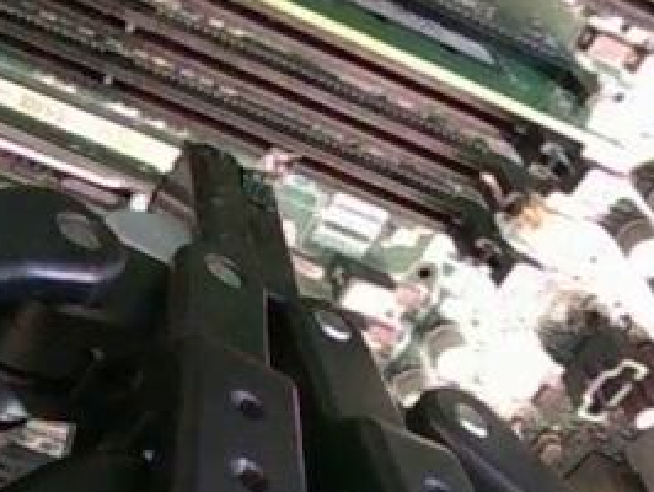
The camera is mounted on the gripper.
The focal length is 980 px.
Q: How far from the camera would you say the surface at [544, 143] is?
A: In camera coordinates, the surface at [544, 143] has a depth of 17.0 centimetres.
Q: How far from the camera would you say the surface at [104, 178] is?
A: In camera coordinates, the surface at [104, 178] has a depth of 17.2 centimetres.
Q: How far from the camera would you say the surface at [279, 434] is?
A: In camera coordinates, the surface at [279, 434] has a depth of 9.0 centimetres.
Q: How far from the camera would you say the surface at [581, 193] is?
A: In camera coordinates, the surface at [581, 193] has a depth of 17.0 centimetres.
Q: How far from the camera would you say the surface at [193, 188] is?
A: In camera coordinates, the surface at [193, 188] has a depth of 14.3 centimetres.
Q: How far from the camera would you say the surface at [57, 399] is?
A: In camera coordinates, the surface at [57, 399] has a depth of 10.6 centimetres.
